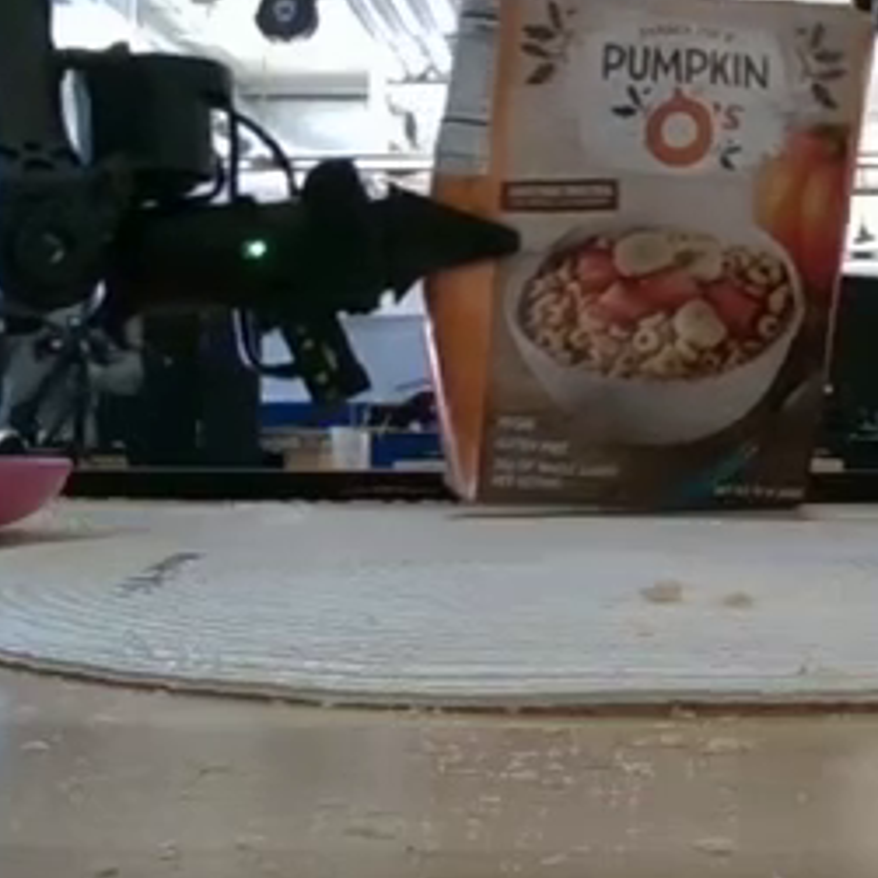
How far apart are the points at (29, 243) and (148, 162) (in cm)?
7.7
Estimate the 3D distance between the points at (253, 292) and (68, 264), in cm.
8.8
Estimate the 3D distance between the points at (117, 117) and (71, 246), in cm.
8.2
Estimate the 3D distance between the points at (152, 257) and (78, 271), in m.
0.045
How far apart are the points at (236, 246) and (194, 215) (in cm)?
2.8
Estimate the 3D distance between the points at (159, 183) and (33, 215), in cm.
7.5
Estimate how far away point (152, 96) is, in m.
0.569
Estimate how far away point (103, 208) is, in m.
0.536
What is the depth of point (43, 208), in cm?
51.7
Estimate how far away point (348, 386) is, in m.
0.584
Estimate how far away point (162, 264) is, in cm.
56.7
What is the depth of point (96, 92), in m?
0.566
